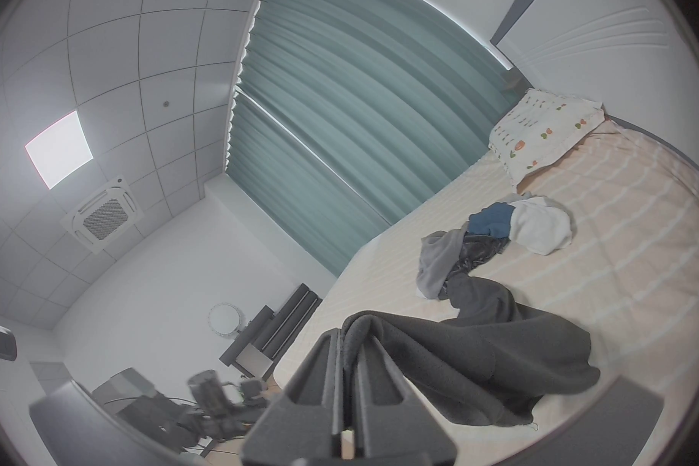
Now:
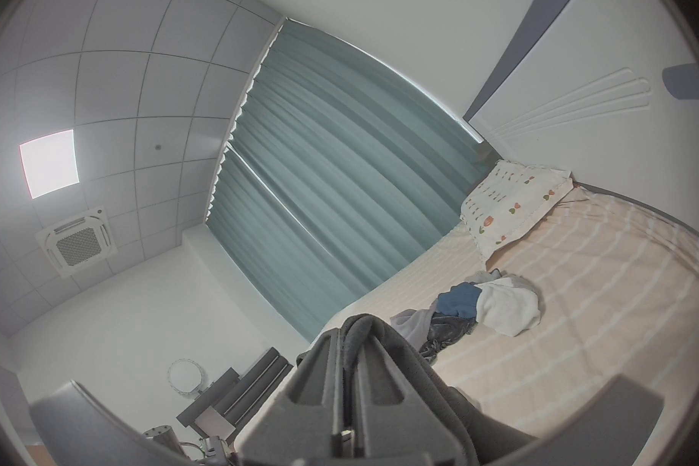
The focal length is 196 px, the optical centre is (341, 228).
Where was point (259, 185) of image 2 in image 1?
[275, 125]
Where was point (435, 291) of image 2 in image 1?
[465, 215]
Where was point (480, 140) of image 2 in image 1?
[509, 67]
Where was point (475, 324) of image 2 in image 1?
[507, 242]
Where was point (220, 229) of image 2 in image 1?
[241, 176]
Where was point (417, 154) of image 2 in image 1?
[442, 80]
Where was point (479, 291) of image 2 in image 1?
[512, 208]
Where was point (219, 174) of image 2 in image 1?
[232, 121]
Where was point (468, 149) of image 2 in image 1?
[496, 77]
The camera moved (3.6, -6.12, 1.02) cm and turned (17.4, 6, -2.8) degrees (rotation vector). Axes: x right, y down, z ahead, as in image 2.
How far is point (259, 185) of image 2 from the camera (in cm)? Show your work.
In image 1: (275, 125)
Lens distortion: too large to triangulate
Depth ≈ 225.1 cm
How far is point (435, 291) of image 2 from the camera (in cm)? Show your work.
In image 1: (465, 215)
Lens distortion: too large to triangulate
Depth ≈ 78.7 cm
